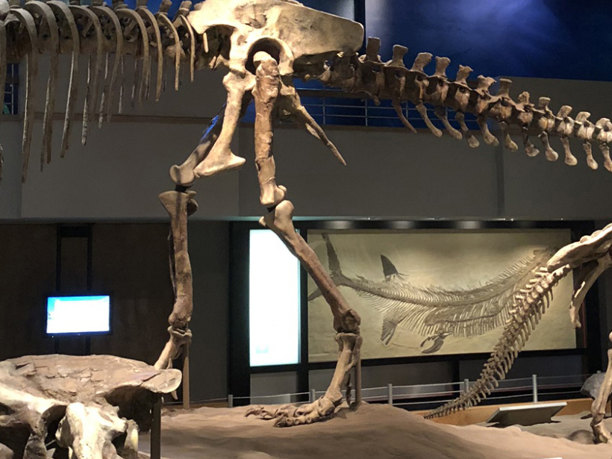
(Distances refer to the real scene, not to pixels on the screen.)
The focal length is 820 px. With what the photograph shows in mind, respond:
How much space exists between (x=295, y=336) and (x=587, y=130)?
3.51 m

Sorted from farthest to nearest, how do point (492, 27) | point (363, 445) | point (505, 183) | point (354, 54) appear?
point (492, 27)
point (505, 183)
point (354, 54)
point (363, 445)

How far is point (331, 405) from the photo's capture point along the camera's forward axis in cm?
504

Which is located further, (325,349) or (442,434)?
(325,349)

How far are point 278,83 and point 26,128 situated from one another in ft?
4.73

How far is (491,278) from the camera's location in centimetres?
837

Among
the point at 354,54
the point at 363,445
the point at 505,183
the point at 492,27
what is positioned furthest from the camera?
the point at 492,27

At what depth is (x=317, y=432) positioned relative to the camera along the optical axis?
15.4 ft

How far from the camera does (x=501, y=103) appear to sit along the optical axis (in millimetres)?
5708

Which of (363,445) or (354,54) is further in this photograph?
(354,54)

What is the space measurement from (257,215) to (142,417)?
4.04 metres

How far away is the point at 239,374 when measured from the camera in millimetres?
7850

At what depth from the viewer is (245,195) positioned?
7217mm

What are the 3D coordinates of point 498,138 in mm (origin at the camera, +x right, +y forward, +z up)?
(1872, 7783, 881)

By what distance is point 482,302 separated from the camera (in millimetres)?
8001

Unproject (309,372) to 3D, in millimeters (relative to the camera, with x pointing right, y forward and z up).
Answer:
(44, 8022, -1401)

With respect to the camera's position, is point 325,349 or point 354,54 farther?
point 325,349

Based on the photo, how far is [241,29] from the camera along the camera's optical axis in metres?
5.09

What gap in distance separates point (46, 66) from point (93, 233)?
175 centimetres

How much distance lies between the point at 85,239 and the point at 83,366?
4744 mm

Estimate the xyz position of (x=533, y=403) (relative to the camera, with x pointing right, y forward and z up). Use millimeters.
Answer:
(1931, 6813, -1475)

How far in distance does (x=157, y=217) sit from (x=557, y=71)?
5.58 m

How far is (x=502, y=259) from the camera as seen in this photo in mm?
8422
